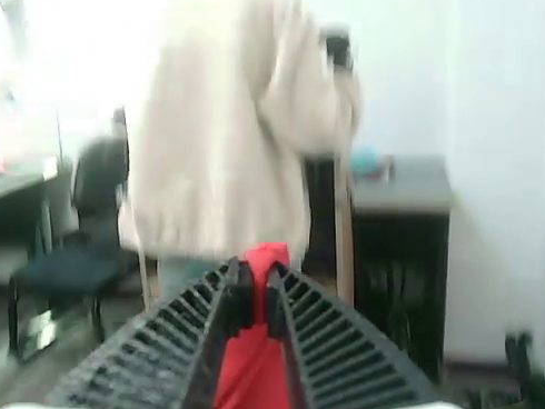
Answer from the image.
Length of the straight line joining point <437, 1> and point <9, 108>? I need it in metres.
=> 2.049 metres
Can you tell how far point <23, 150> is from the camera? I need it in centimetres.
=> 243.1 centimetres
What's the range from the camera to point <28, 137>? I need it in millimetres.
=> 2410 millimetres
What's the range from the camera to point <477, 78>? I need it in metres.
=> 1.459 metres
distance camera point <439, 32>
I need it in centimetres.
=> 147.9 centimetres
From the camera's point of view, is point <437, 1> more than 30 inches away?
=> Yes
